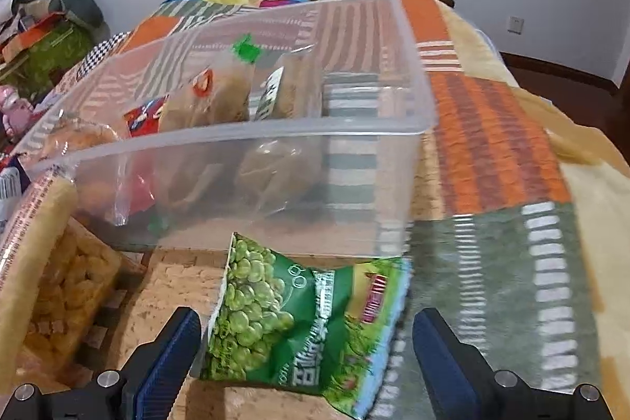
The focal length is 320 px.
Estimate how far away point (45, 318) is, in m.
0.109
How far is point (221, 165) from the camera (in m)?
0.101
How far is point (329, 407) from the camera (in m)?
0.102
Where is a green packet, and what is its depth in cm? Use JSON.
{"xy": [295, 327], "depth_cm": 10.3}
